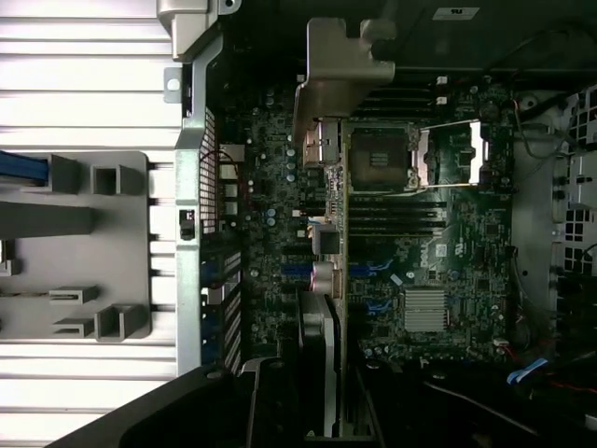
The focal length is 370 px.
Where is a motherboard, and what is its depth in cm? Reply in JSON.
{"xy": [425, 256], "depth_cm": 38.7}
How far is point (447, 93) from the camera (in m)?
0.374
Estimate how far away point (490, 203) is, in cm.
38.6
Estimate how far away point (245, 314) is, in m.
0.392
